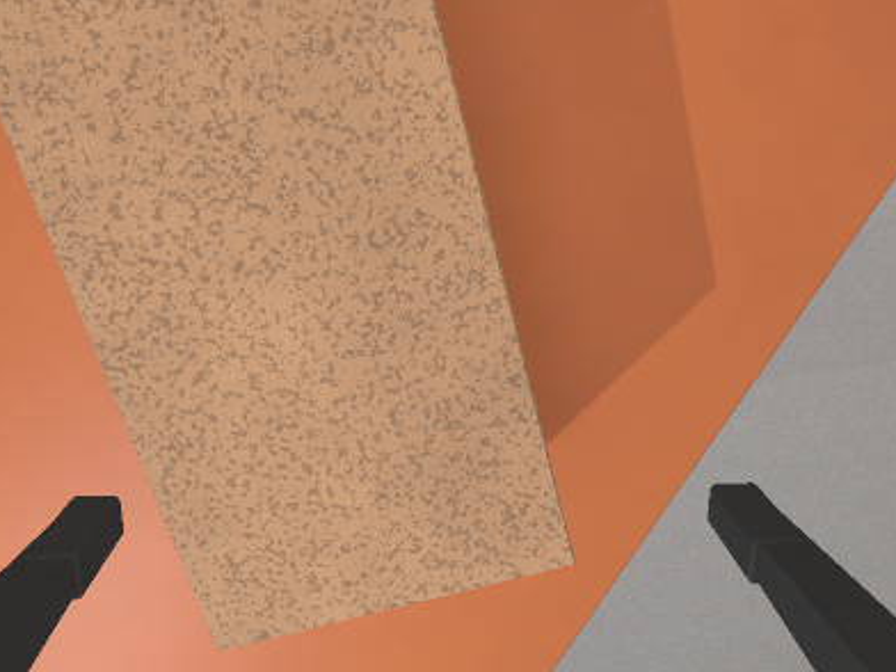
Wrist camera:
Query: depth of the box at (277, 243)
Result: 197 millimetres
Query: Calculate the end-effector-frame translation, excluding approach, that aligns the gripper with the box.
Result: Left by 38 millimetres, then up by 26 millimetres
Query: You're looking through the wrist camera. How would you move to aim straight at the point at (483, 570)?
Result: Right by 21 millimetres, then down by 79 millimetres
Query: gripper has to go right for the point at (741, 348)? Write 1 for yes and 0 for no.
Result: 1
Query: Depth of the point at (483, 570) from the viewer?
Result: 224 millimetres
